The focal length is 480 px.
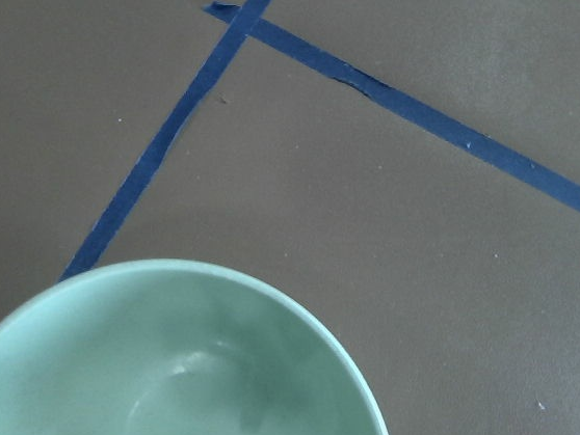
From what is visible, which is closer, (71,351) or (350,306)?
(71,351)

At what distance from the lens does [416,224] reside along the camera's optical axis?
0.199 metres

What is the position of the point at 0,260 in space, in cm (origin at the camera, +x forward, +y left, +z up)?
(20.1, 12.1, -1.8)

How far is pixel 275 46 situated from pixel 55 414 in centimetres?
17.2

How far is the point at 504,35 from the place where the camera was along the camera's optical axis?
21.1 centimetres

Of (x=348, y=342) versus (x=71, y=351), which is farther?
(x=348, y=342)

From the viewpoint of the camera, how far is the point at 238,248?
199 millimetres

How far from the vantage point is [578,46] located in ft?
0.688

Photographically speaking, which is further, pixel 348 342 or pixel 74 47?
pixel 74 47

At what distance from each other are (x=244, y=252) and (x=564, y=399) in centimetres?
13.8

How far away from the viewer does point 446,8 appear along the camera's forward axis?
0.214m

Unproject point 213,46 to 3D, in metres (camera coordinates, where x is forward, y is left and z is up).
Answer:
(0.215, 0.034, 0.077)

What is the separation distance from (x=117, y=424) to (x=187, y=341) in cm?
4.0

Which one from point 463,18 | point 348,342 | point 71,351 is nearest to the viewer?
point 71,351

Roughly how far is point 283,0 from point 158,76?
0.066 metres

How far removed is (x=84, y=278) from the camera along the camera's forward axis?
0.520ft

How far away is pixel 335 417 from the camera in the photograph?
0.602 feet

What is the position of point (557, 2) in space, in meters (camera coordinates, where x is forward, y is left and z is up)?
(0.213, -0.120, 0.097)

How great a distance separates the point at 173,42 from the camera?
216 millimetres

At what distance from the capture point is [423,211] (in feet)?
0.655

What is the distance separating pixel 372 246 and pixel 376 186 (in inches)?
1.01

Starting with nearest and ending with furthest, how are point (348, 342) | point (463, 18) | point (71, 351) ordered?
1. point (71, 351)
2. point (348, 342)
3. point (463, 18)
